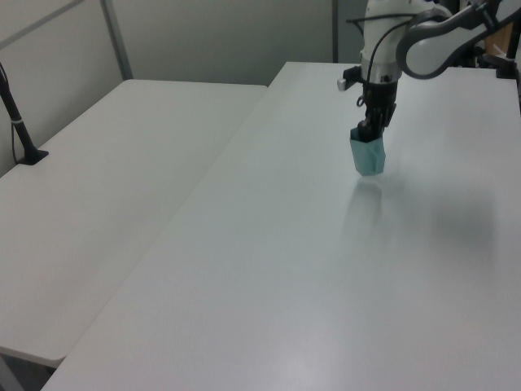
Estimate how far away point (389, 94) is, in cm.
109.1
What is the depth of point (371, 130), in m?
1.142
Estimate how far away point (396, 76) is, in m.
1.061
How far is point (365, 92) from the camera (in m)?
1.111
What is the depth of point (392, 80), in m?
1.062
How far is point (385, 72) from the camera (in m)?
1.046
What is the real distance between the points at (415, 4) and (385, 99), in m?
0.207
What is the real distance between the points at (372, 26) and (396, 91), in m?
0.168
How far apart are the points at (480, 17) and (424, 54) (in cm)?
10.8
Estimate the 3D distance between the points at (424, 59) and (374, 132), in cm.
26.5
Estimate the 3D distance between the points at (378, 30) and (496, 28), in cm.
22.0
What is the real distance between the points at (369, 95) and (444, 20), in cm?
22.0
